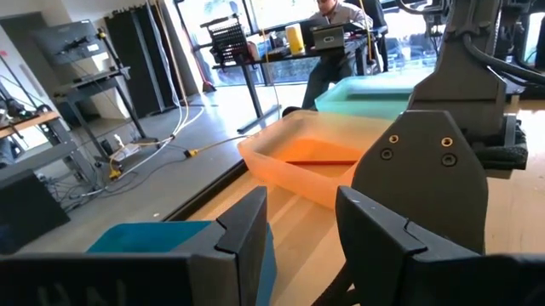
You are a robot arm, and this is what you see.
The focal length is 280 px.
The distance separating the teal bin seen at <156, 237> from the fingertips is three hundred fifty-one millimetres.
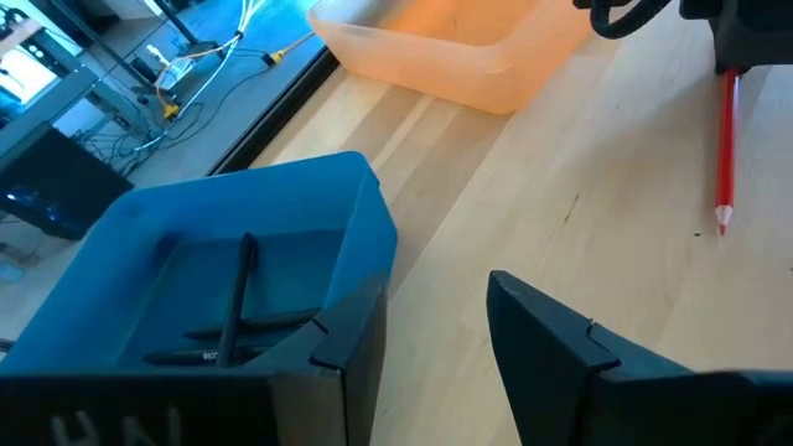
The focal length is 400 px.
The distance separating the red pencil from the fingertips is two hundred five millimetres.
